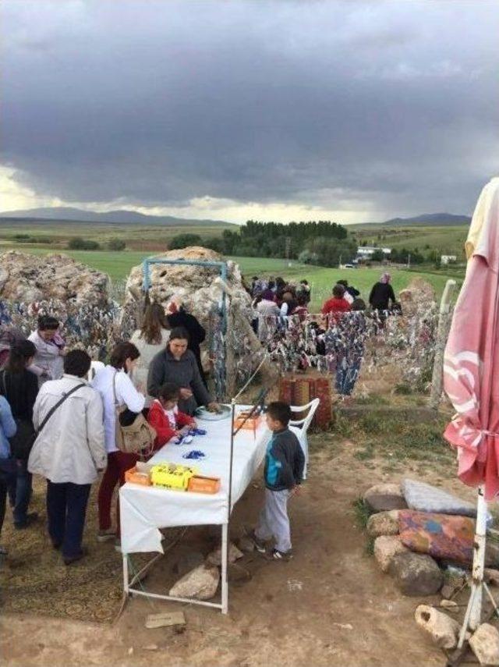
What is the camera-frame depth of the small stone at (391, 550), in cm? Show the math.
Edges: (398, 537), (375, 561)
Physical size parallel to the image plane ≈ 28.2 cm
Size in pixels = √((398 - 375)² + (561 - 537)²) = 33 px
Focal length ≈ 550 px
Depth = focal length × physical size / size in pixels = 550 × 28.2 / 33 = 470.0 cm
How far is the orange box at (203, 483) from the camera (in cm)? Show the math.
Edges: (188, 482), (220, 487)
Physical size parallel to the image plane ≈ 23.4 cm
Size in pixels = √((220 - 188)² + (487 - 482)²) = 32 px
Depth = focal length × physical size / size in pixels = 550 × 23.4 / 32 = 402.2 cm
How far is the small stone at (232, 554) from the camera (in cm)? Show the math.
Edges: (206, 561), (240, 550)
Physical size parallel to the image plane ≈ 30.4 cm
Size in pixels = √((240 - 206)² + (561 - 550)²) = 36 px
Depth = focal length × physical size / size in pixels = 550 × 30.4 / 36 = 464.4 cm
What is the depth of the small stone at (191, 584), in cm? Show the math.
Edges: (169, 589), (217, 589)
Physical size parallel to the image plane ≈ 36.8 cm
Size in pixels = 217 - 169 = 48 px
Depth = focal length × physical size / size in pixels = 550 × 36.8 / 48 = 421.7 cm
